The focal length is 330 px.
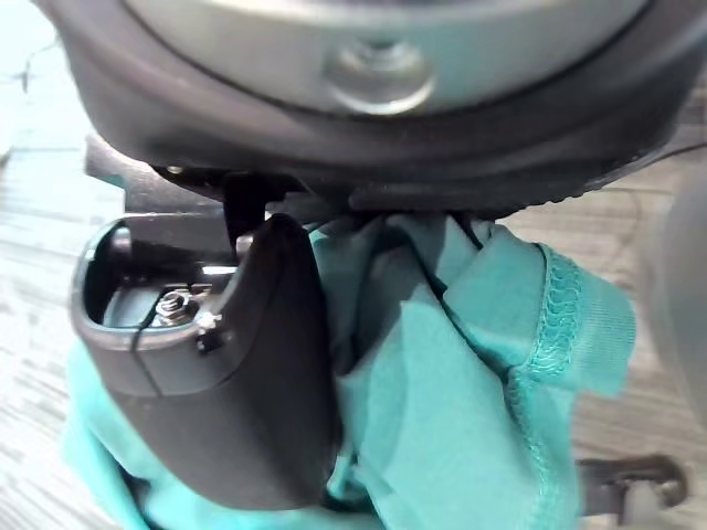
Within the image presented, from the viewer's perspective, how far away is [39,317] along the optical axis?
1134 millimetres

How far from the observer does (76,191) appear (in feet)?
3.30

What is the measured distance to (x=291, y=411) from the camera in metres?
0.06

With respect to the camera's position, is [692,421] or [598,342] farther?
[692,421]

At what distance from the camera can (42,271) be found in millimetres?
1120

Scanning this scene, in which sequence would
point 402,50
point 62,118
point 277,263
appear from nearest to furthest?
point 402,50 < point 277,263 < point 62,118

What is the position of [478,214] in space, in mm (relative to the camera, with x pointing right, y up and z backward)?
(28, 13, -78)

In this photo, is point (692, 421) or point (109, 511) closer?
point (109, 511)

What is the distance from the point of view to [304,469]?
0.07 m

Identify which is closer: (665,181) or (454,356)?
(454,356)

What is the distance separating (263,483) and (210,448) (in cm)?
1.4

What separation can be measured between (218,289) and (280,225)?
17mm

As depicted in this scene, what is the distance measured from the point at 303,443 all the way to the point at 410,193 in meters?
0.05

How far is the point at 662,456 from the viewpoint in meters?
0.43

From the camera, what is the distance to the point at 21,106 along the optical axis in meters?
1.16

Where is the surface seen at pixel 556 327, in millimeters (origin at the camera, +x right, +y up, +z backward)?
(42, -12, -71)

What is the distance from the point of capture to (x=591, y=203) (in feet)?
1.53

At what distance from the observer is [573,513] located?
0.07 meters

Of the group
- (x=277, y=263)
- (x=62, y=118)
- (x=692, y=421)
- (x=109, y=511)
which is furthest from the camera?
(x=62, y=118)

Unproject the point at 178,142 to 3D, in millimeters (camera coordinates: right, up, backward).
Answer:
(-29, 20, -52)

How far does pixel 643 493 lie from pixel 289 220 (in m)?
0.62

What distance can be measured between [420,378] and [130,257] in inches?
2.40

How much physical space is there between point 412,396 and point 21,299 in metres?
1.68
